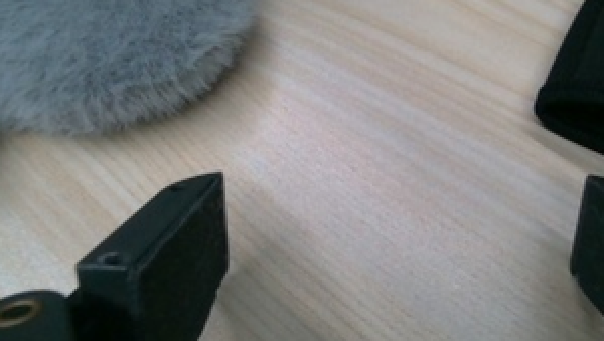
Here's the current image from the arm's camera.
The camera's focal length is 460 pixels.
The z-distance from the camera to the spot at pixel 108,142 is 131 mm.
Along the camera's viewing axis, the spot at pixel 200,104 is 134 mm out.
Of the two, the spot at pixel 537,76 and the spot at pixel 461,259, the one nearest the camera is the spot at pixel 461,259.
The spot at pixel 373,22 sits 141 mm from the camera.
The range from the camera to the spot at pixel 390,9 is 143 mm.
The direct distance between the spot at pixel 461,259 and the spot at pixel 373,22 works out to 79 mm.
